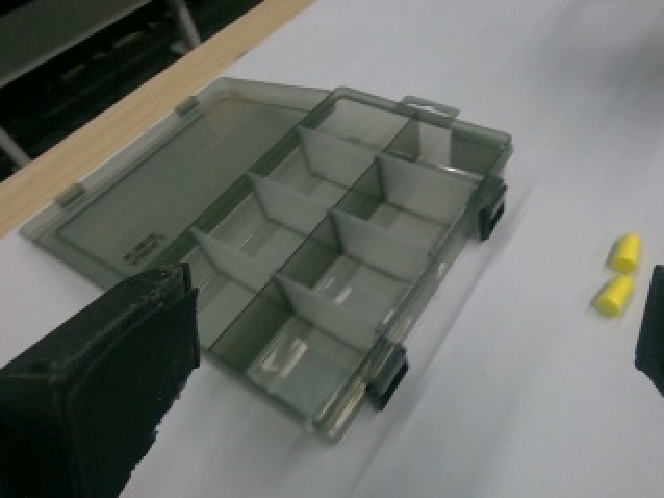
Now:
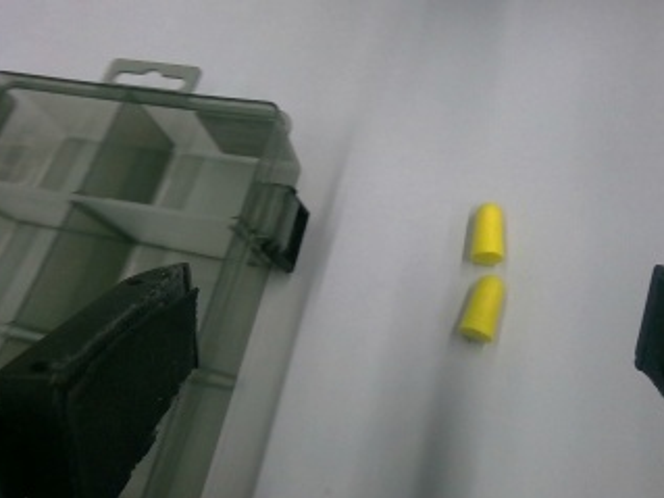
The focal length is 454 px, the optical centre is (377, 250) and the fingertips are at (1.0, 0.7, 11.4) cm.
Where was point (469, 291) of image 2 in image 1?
[606, 283]
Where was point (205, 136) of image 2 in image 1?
[446, 151]
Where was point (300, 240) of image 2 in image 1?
[495, 224]
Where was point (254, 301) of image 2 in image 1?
[460, 248]
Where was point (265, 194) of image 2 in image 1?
[490, 185]
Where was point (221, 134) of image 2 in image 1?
[458, 151]
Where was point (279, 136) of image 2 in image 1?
[504, 159]
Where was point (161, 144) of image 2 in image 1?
[411, 153]
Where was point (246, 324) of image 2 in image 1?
[452, 258]
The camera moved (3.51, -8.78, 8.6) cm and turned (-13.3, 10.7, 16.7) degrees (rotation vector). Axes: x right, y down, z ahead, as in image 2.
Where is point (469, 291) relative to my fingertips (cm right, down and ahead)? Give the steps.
In image 1: (606, 283)
Lens distortion: small
Without the rotation = (606, 283) rotated by (13.3, -10.7, -16.7) degrees = (498, 127)
Shift in y = 127 − 291 = -164 px
Pixels from centre = 127 − 250 = -123 px
Depth = (focal length × move down − pixels from centre × move ahead) / shift = (454 × (-8.78) − (-123) × 8.6) / (-164) = (-3986.12 − (-1057.8)) / (-164) = -2928.32 / (-164) = 17.9 cm
Right of the camera = (x − centre x) × depth / focal length = (469 − 377) × 17.9 / 454 = 3.6 cm
Down from the camera = (y − centre y) × depth / focal length = (291 − 250) × 17.9 / 454 = 1.6 cm
Offset = (right, down, depth) − fingertips = (3.6, 1.6, 17.9) − (1.0, 0.7, 11.4) = (2.6, 0.9, 6.5) cm
Would the fingertips close on that exact spot? no
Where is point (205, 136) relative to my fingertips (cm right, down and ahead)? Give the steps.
In image 1: (446, 151)
Lens distortion: small
Without the rotation = (446, 151) rotated by (13.3, -10.7, -16.7) degrees = (314, 30)
Shift in x = 314 − 205 = 109 px
Pixels from centre = 314 − 377 = -63 px
Depth = (focal length × move right − pixels from centre × move ahead) / shift = (454 × 3.51 − (-63) × 8.6) / 109 = (1593.54 − (-541.8)) / 109 = 2135.34 / 109 = 19.6 cm
Right of the camera = (x − centre x) × depth / focal length = (205 − 377) × 19.6 / 454 = -7.4 cm
Down from the camera = (y − centre y) × depth / focal length = (136 − 250) × 19.6 / 454 = -4.9 cm
Offset = (right, down, depth) − fingertips = (-7.4, -4.9, 19.6) − (1.0, 0.7, 11.4) = (-8.4, -5.6, 8.2) cm
Would the fingertips close on that exact spot? no
